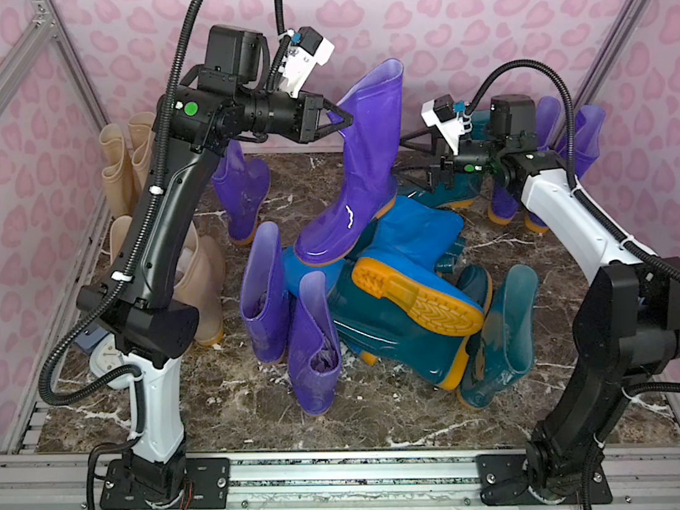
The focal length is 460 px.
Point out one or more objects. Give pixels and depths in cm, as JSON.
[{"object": "beige rain boot lying", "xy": [120, 225], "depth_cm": 76.7}, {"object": "beige rain boot", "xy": [117, 173], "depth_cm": 83.8}, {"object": "large teal boot yellow sole", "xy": [374, 331], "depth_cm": 82.6}, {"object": "small white alarm clock", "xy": [106, 354], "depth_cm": 86.7}, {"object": "blue rain boot yellow sole", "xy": [409, 240], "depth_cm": 91.6}, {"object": "purple rain boot", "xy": [313, 329], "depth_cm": 65.0}]
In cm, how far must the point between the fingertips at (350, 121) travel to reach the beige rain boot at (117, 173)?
44.4
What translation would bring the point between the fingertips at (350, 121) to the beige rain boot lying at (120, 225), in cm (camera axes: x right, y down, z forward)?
-37.3, 15.9, 9.1
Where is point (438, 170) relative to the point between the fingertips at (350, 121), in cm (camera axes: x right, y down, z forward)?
14.4, 6.9, 5.9
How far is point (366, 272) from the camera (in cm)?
83.1
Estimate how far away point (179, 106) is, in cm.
50.4
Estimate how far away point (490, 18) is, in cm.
99.5
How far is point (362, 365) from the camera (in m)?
0.87
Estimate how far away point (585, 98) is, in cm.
111.5
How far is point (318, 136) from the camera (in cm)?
63.8
